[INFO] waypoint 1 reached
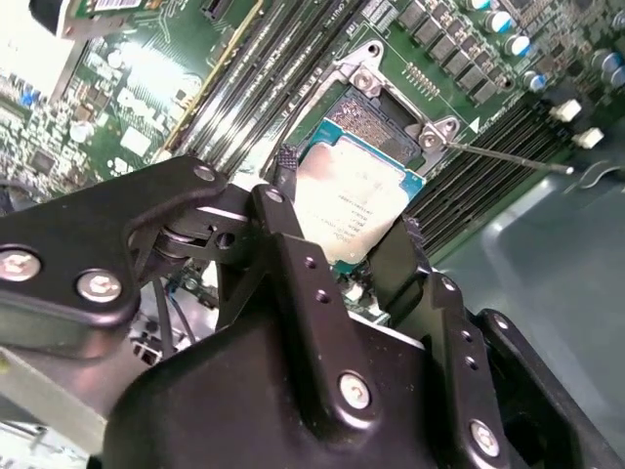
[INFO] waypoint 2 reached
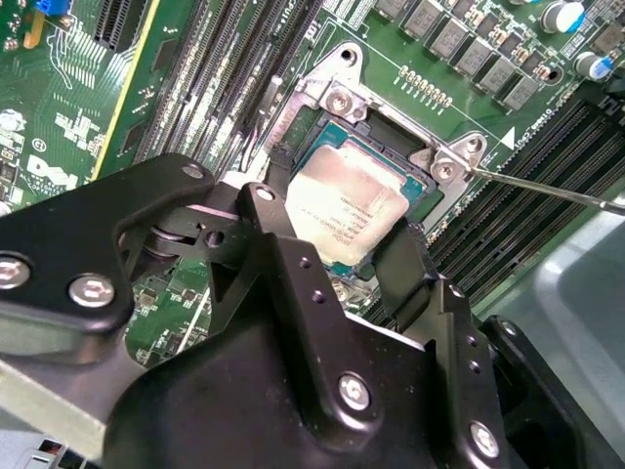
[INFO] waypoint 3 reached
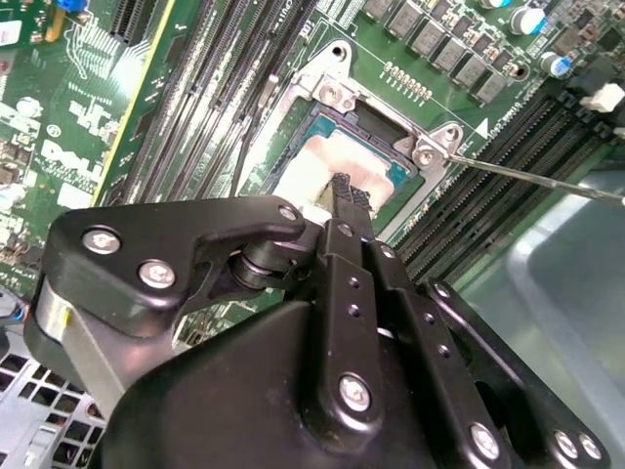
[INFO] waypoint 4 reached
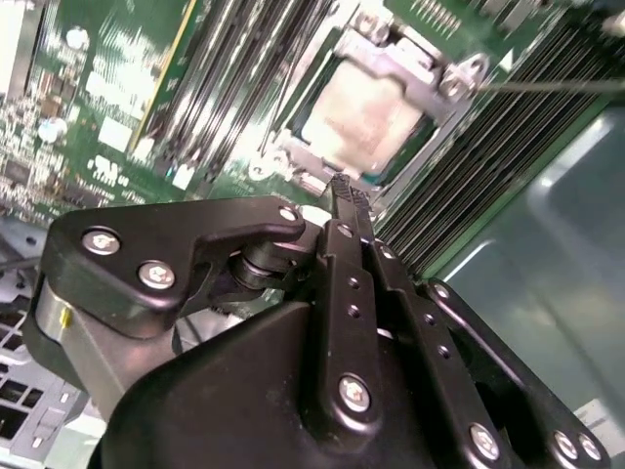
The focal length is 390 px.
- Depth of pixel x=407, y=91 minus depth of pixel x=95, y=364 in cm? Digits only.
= 9.8
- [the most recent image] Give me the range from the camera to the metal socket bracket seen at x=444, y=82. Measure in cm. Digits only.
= 16.6
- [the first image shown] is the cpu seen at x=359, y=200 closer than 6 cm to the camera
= Nope.
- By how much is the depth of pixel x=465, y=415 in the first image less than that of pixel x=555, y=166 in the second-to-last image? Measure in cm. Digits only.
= 9.2
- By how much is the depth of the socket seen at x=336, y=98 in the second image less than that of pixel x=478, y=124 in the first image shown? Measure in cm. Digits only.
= 7.2
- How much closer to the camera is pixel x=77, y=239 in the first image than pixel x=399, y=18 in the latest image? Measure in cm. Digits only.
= 8.9
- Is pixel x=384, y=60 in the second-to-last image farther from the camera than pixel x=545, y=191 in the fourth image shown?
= Nope.
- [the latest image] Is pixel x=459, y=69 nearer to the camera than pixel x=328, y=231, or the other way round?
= pixel x=328, y=231
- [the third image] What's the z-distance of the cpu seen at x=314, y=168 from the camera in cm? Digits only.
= 15.8
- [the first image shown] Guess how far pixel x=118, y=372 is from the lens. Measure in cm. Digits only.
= 6.2
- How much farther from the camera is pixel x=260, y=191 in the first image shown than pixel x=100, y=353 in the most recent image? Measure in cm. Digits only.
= 4.6
